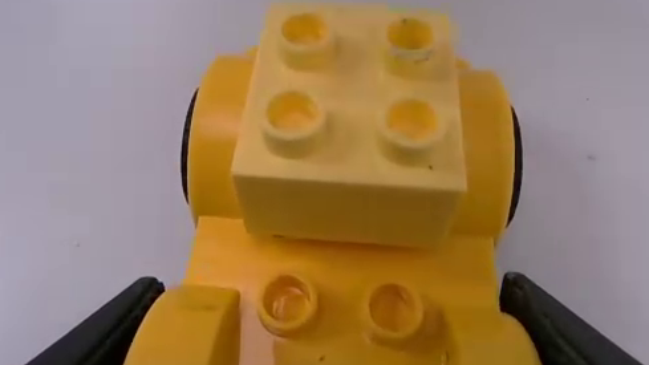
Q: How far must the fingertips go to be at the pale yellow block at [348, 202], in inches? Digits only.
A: 1.1
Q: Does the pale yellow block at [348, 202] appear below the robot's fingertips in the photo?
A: no
